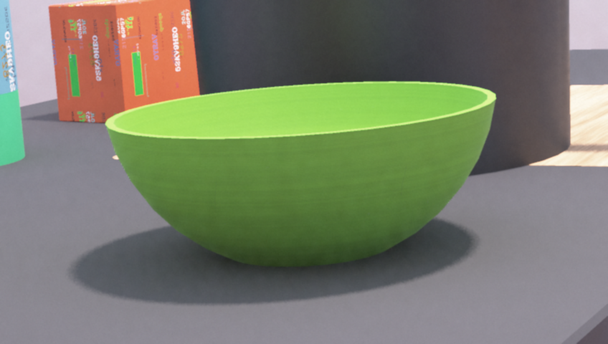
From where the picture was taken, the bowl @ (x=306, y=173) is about 500mm away.
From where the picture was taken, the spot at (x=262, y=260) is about 542mm away.
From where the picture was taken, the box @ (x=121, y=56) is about 968mm away.
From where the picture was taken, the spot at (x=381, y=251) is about 557mm away.
